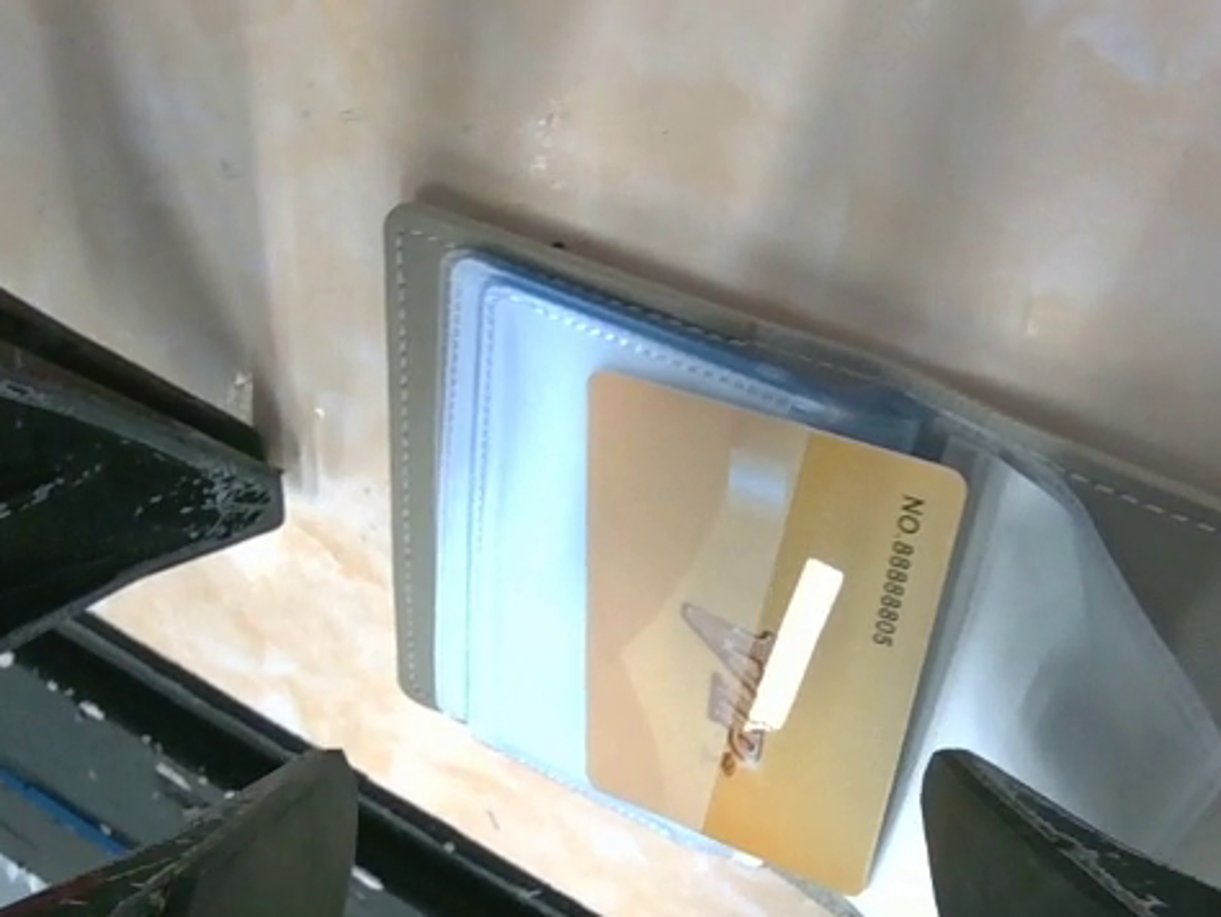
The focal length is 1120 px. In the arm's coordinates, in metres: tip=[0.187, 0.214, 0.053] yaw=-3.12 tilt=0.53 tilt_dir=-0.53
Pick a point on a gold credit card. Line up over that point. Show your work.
Gold credit card: pixel (776, 622)
Spot straight below the gripper: (728, 651)
Offset right in the picture ≈ 0.007 m
Offset up in the picture ≈ 0.008 m
Picture right, in the arm's axes = (cos(yaw), sin(yaw)) = (cos(-3.12), sin(-3.12)) = (-1.000, -0.022)
Picture up, in the arm's axes = (-sin(yaw), cos(yaw)) = (0.022, -1.000)
Move = offset right · picture right + offset up · picture up = 0.007 · (-1.000, -0.022) + 0.008 · (0.022, -1.000) = (-0.007, -0.008) m
Target = tip + move = (0.187, 0.214) + (-0.007, -0.008) = (0.180, 0.206) m
Distance to move = √((-0.007)² + (-0.008)²) = 0.011 m
Lined up before moving (within 0.02 m)? 0.011 < 0.02, so yes
